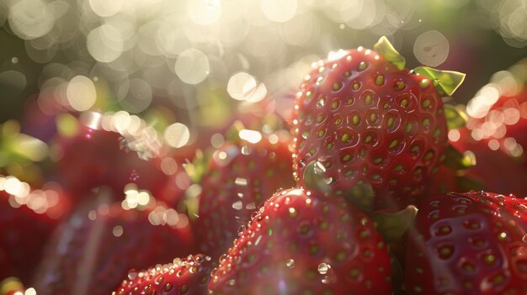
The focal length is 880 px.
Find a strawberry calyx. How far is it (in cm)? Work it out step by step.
Pixel: (433, 75)
Edge pixels: (374, 45), (458, 86)
Span in pixels = sqrt((458 - 374)**2 + (86 - 45)**2) = 93 px
Actual span ~ 2.0 cm
Depth = focal length * actual span / span in pixels = 880 * 2.0 / 93 = 18.9 cm
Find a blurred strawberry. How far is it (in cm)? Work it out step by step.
Pixel: (119, 162)
Edge pixels: (59, 152), (187, 177)
Span in pixels = sqrt((187 - 59)**2 + (177 - 152)**2) = 130 px
Actual span ~ 3.8 cm
Depth = focal length * actual span / span in pixels = 880 * 3.8 / 130 = 25.7 cm
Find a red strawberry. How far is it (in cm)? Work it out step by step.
Pixel: (373, 123)
Edge pixels: (295, 106), (445, 138)
Span in pixels = sqrt((445 - 295)**2 + (138 - 106)**2) = 153 px
Actual span ~ 3.1 cm
Depth = focal length * actual span / span in pixels = 880 * 3.1 / 153 = 17.8 cm
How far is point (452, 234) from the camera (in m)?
0.163
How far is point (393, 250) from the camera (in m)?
0.168
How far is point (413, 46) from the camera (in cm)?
33.2
